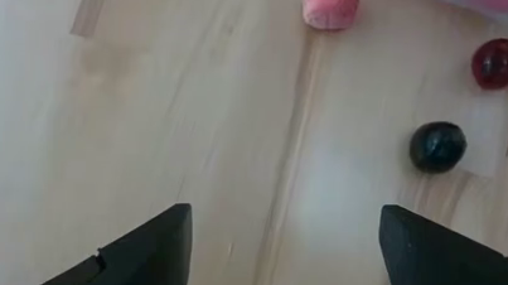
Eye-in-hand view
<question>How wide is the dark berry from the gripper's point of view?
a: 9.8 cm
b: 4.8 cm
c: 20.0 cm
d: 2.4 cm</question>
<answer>d</answer>
